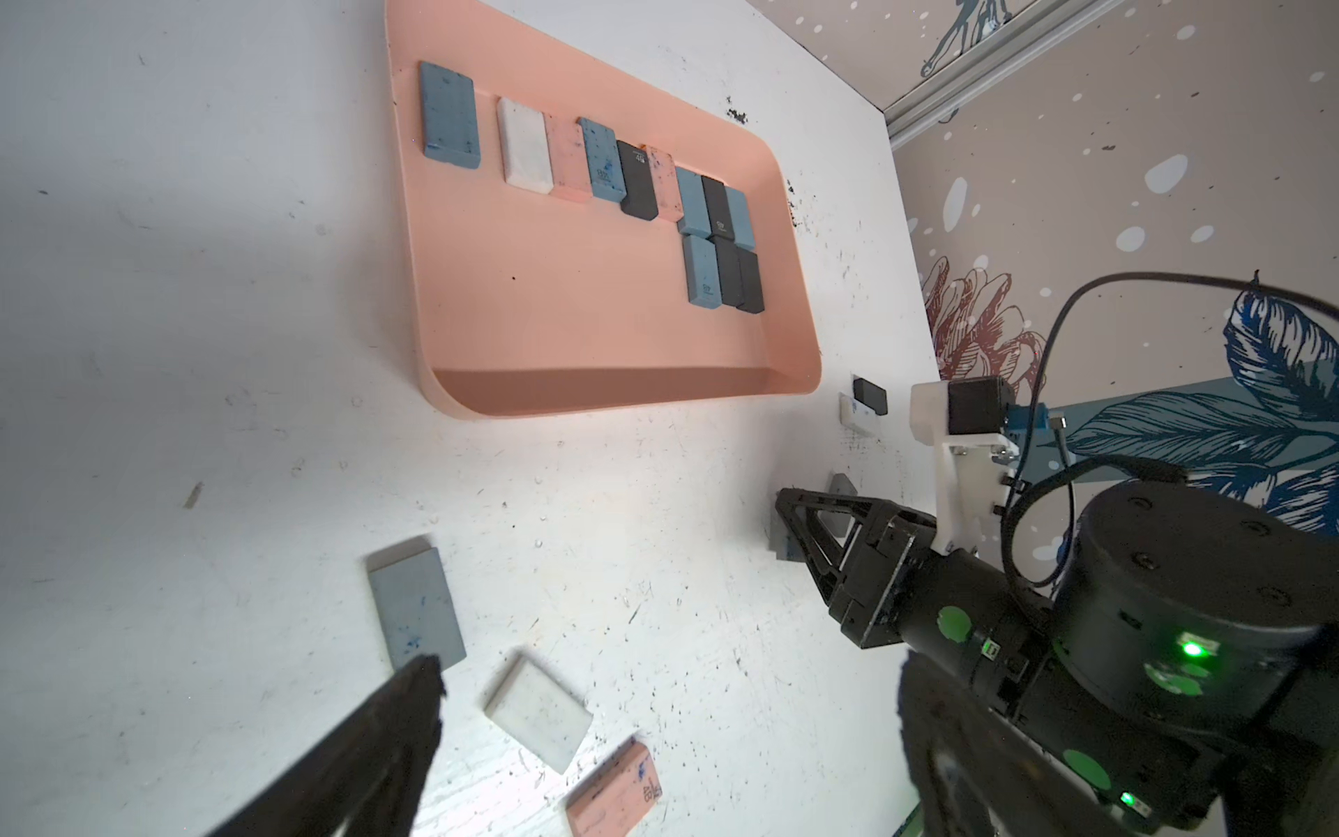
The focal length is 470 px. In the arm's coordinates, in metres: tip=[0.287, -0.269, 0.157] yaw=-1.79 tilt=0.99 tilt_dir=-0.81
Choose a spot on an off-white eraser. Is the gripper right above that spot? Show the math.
Off-white eraser: at (541, 716)
Going straight down, the gripper lands at: (456, 622)
Error right in the picture ≈ 0.041 m
Error up in the picture ≈ -0.039 m
Picture right, in the arm's axes = (cos(yaw), sin(yaw)) = (cos(-1.79), sin(-1.79)) = (-0.217, -0.976)
Picture up, in the arm's axes = (-sin(yaw), cos(yaw)) = (0.976, -0.217)
Move = error right * picture right + error up * picture up = 0.041 * (-0.217, -0.976) + (-0.039) * (0.976, -0.217) = (-0.047, -0.032) m
New position = tip + move = (0.287, -0.269) + (-0.047, -0.032) = (0.240, -0.301) m
Distance to move = sqrt((-0.047)^2 + (-0.032)^2) = 0.057 m
Lined up (within 0.02 m)? 0.057 >= 0.02, so no
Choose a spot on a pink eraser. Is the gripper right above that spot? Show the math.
Pink eraser: at (565, 132)
Going straight down, the gripper lands at: (456, 622)
Error right in the picture ≈ 0.028 m
Error up in the picture ≈ 0.248 m
Picture right, in the arm's axes = (cos(yaw), sin(yaw)) = (cos(-1.79), sin(-1.79)) = (-0.217, -0.976)
Picture up, in the arm's axes = (-sin(yaw), cos(yaw)) = (0.976, -0.217)
Move = error right * picture right + error up * picture up = 0.028 * (-0.217, -0.976) + 0.248 * (0.976, -0.217) = (0.236, -0.081) m
New position = tip + move = (0.287, -0.269) + (0.236, -0.081) = (0.523, -0.350) m
Distance to move = sqrt(0.236^2 + (-0.081)^2) = 0.250 m
Lined up (within 0.02 m)? 0.250 >= 0.02, so no
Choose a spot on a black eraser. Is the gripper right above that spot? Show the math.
Black eraser: at (639, 201)
Going straight down, the gripper lands at: (456, 622)
Error right in the picture ≈ 0.080 m
Error up in the picture ≈ 0.228 m
Picture right, in the arm's axes = (cos(yaw), sin(yaw)) = (cos(-1.79), sin(-1.79)) = (-0.217, -0.976)
Picture up, in the arm's axes = (-sin(yaw), cos(yaw)) = (0.976, -0.217)
Move = error right * picture right + error up * picture up = 0.080 * (-0.217, -0.976) + 0.228 * (0.976, -0.217) = (0.205, -0.128) m
New position = tip + move = (0.287, -0.269) + (0.205, -0.128) = (0.492, -0.397) m
Distance to move = sqrt(0.205^2 + (-0.128)^2) = 0.242 m
Lined up (within 0.02 m)? 0.242 >= 0.02, so no
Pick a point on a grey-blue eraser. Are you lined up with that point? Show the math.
Grey-blue eraser: at (448, 88)
Going straight down, the gripper lands at: (456, 622)
Error right in the picture ≈ -0.035 m
Error up in the picture ≈ 0.233 m
Picture right, in the arm's axes = (cos(yaw), sin(yaw)) = (cos(-1.79), sin(-1.79)) = (-0.217, -0.976)
Picture up, in the arm's axes = (-sin(yaw), cos(yaw)) = (0.976, -0.217)
Move = error right * picture right + error up * picture up = -0.035 * (-0.217, -0.976) + 0.233 * (0.976, -0.217) = (0.235, -0.016) m
New position = tip + move = (0.287, -0.269) + (0.235, -0.016) = (0.522, -0.285) m
Distance to move = sqrt(0.235^2 + (-0.016)^2) = 0.236 m
Lined up (within 0.02 m)? 0.236 >= 0.02, so no
